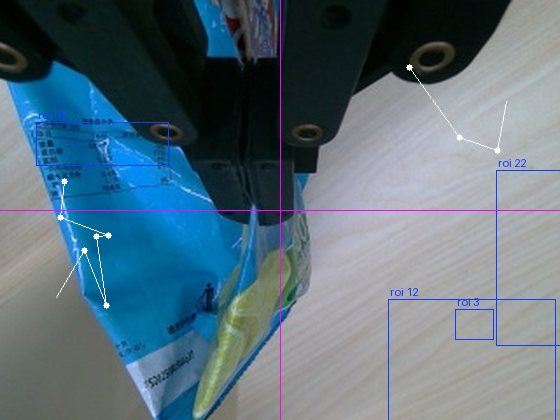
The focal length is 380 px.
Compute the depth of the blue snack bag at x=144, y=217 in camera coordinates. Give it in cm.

14.0 cm

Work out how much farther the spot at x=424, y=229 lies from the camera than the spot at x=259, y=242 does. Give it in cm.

11.0 cm

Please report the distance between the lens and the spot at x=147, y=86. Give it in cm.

6.1 cm

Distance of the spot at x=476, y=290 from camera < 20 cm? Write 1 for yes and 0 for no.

0

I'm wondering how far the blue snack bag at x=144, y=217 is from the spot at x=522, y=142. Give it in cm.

19.4 cm

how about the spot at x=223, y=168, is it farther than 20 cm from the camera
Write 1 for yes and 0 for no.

0

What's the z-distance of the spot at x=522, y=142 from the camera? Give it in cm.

20.0 cm

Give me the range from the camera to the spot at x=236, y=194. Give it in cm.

9.4 cm

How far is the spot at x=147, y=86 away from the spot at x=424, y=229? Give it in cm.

19.5 cm

